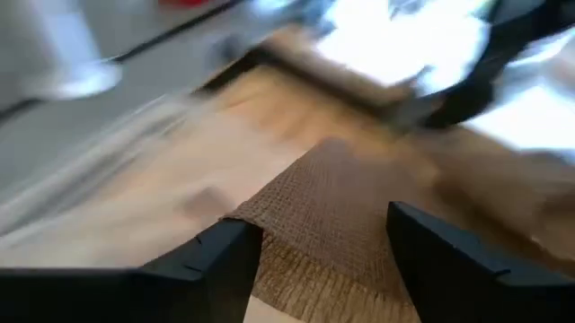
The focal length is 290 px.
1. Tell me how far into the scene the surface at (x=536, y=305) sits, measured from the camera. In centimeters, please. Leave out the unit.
4.5
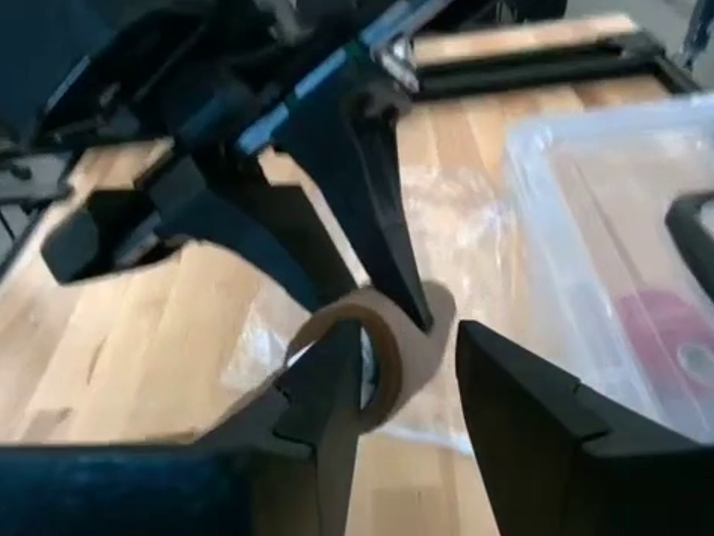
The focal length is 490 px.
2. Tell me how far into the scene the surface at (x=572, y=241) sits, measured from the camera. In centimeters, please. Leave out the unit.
20.8
